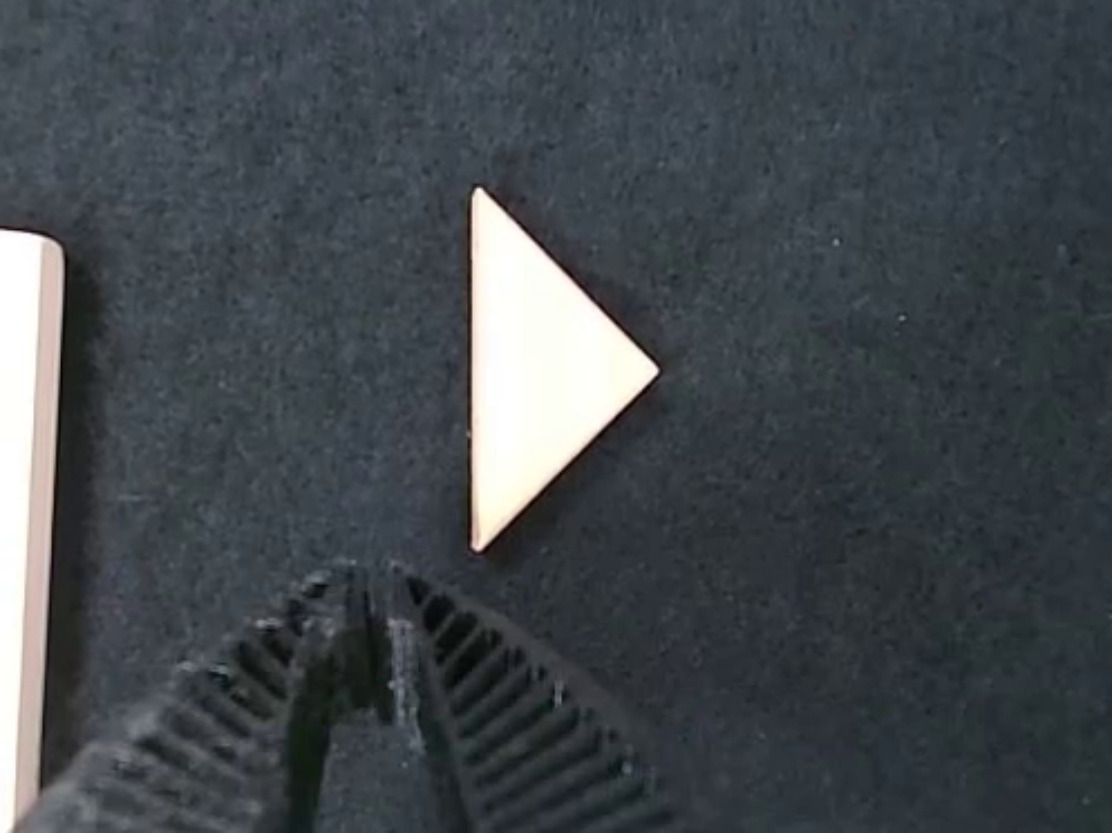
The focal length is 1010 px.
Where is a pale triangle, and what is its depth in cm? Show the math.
Location: (542, 361)
Opposite edges: (470, 370), (658, 370)
Size in the image = 658 - 470 = 188 px
Real size ≈ 2.6 cm
Depth = focal length · real size / size in the image = 1010 · 2.6 / 188 = 14.0 cm
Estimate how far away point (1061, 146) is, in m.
0.149
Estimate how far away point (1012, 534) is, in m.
0.150
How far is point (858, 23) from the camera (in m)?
0.147
